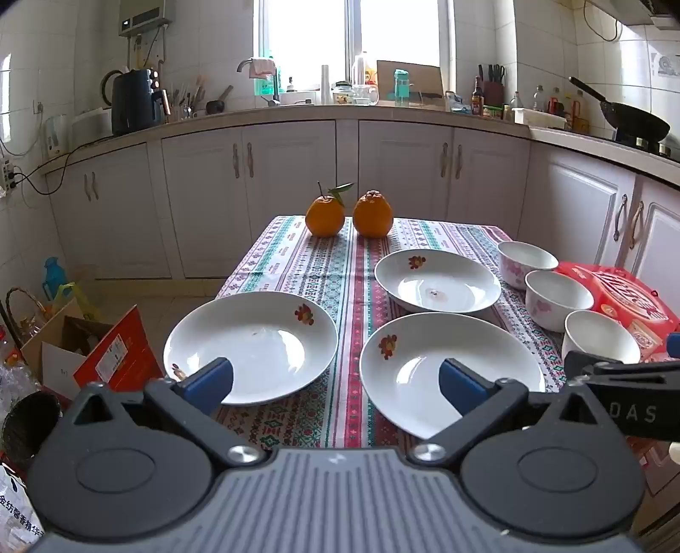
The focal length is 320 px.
The spot at column 510, row 296 — depth? Use m. Digits only. Answer: 0.432
For the spot at column 150, row 80 and the spot at column 474, row 281, which is farther from the camera? Answer: spot at column 150, row 80
Depth to the spot at column 267, row 265, please. Use m. Digits only. Answer: 0.515
Tell me: the spot at column 246, row 64 or the spot at column 547, row 461, which is nearer the camera? Answer: spot at column 547, row 461
How far is the spot at column 190, row 88 from where the picture was taken? Use m. Digits only. Answer: 1.324
